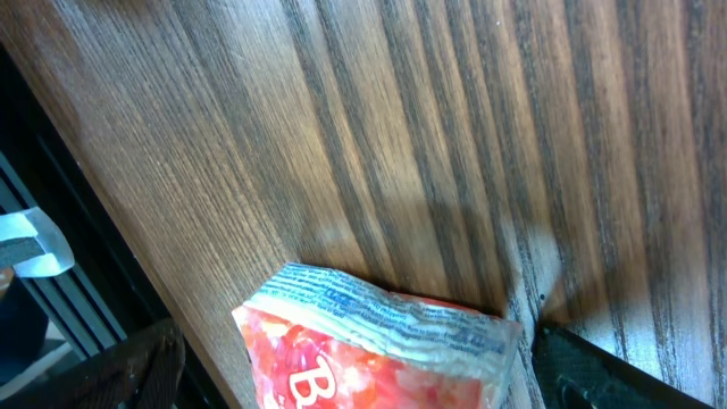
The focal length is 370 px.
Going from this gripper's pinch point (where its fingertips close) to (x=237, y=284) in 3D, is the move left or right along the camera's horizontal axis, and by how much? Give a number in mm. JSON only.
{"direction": "left", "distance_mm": 44}

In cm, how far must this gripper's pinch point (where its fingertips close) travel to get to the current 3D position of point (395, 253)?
2.4

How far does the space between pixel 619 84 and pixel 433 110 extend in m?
0.034

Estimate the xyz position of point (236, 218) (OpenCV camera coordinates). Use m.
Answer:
(-0.040, 0.005, 0.120)

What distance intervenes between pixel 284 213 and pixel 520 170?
0.217ft

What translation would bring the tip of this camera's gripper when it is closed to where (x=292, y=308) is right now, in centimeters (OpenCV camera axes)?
(-1.7, -0.7, 0.2)

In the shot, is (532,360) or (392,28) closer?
(392,28)

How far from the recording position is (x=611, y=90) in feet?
0.220

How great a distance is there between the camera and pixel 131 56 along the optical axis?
0.108 metres

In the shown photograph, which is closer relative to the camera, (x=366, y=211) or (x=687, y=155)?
(x=687, y=155)

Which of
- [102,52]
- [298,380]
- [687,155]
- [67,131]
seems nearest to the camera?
[687,155]

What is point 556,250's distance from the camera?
84 mm

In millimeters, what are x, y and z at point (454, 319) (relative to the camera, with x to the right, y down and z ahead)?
(23, 28, 89)

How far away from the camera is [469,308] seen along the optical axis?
9.3 cm

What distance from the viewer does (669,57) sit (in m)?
0.062

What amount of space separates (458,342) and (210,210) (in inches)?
3.44

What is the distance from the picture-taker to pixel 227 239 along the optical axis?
0.126 metres

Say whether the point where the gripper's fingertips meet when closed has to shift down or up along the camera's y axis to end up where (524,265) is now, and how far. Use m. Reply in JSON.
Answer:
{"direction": "up", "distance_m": 0.020}

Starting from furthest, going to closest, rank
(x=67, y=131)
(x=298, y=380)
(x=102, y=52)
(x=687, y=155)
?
(x=67, y=131)
(x=102, y=52)
(x=298, y=380)
(x=687, y=155)

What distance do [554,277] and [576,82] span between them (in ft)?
0.146

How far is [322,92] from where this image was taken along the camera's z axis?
90mm

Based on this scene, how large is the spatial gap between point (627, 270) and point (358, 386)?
0.212ft

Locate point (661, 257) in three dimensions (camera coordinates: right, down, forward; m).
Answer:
(0.063, 0.011, 0.076)

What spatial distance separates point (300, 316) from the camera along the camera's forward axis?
9.4 centimetres

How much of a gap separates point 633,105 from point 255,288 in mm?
119

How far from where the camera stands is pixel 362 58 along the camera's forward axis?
0.082m

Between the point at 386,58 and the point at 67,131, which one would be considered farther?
the point at 67,131
